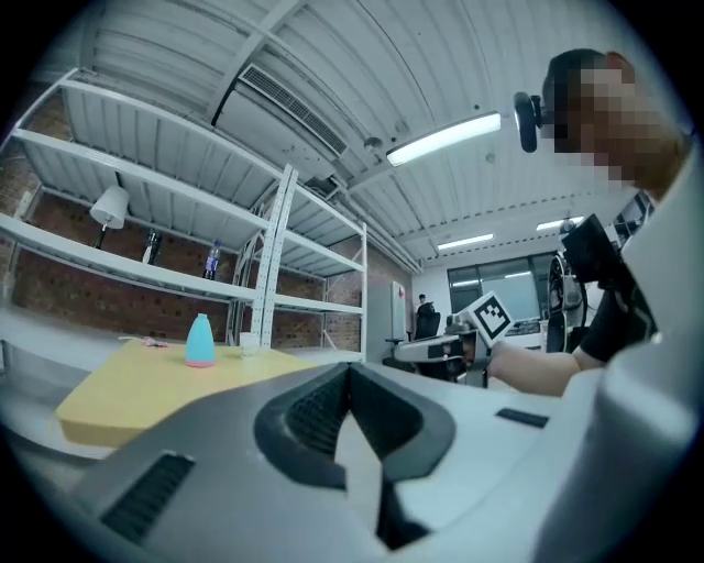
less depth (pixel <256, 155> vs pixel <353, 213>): pixel <256, 155>
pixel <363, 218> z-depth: 2.52 meters
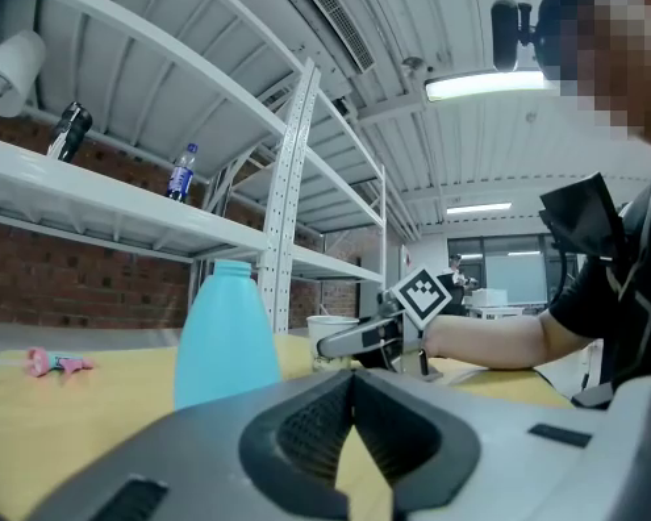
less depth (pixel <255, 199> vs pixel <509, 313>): pixel <255, 199>
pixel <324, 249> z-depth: 1.76 meters
